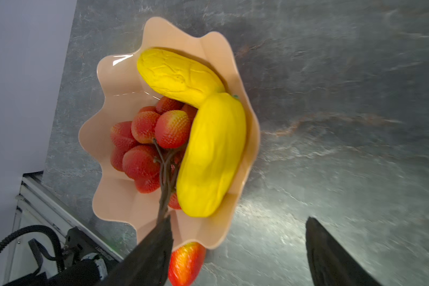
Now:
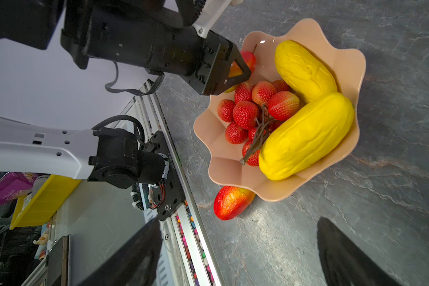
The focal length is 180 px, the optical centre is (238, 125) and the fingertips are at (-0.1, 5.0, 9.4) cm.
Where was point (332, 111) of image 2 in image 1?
[214, 120]
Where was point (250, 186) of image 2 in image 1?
[193, 237]
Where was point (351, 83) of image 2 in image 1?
[228, 69]
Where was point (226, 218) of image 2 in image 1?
[191, 282]
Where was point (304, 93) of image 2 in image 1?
[190, 102]
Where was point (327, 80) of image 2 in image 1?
[204, 78]
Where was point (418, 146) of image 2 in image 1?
[313, 92]
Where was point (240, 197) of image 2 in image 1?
[191, 250]
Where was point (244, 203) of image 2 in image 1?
[199, 255]
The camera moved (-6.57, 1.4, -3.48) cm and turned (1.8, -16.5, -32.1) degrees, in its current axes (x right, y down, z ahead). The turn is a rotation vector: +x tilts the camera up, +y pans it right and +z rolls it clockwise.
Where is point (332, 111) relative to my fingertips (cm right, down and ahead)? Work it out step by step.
In image 1: (214, 120)
Lens distortion: small
With the camera's turn undone = (214, 120) rotated by (-1.8, 16.5, 32.1) degrees = (268, 128)
Disparity in x = 268 − 332 = -64 px
Pixels from centre = 268 − 238 = 30 px
Depth = (focal length × move right − pixels from centre × move ahead) ÷ disparity = (180 × (-6.57) − 30 × (-3.48)) ÷ (-64) = (-1182.6 − (-104.4)) ÷ (-64) = -1078.2 ÷ (-64) = 16.8 cm
Right of the camera = (x − centre x) × depth ÷ focal length = (332 − 238) × 16.8 ÷ 180 = 8.8 cm
Down from the camera = (y − centre y) × depth ÷ focal length = (111 − 125) × 16.8 ÷ 180 = -1.3 cm
From the fingertips = (right, down, depth) − fingertips = (8.8, -1.3, 16.8) − (-0.1, 5.0, 9.4) = (8.9, -6.3, 7.4) cm
Is that point where the fingertips would close? no
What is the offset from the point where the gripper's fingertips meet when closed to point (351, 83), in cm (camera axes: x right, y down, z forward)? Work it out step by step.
In image 1: (228, 69)
Lens distortion: small
With the camera's turn undone = (228, 69) rotated by (-1.8, 16.5, 32.1) degrees = (309, 90)
Disparity in x = 309 − 351 = -42 px
Pixels from centre = 309 − 238 = 71 px
Depth = (focal length × move right − pixels from centre × move ahead) ÷ disparity = (180 × (-6.57) − 71 × (-3.48)) ÷ (-42) = (-1182.6 − (-247.08)) ÷ (-42) = -935.52 ÷ (-42) = 22.3 cm
Right of the camera ≈ 14.0 cm
Down from the camera ≈ -4.8 cm
From the fingertips = (right, down, depth) − fingertips = (14.0, -4.8, 22.3) − (-0.1, 5.0, 9.4) = (14.1, -9.8, 12.9) cm
Is that point where the fingertips would close? no
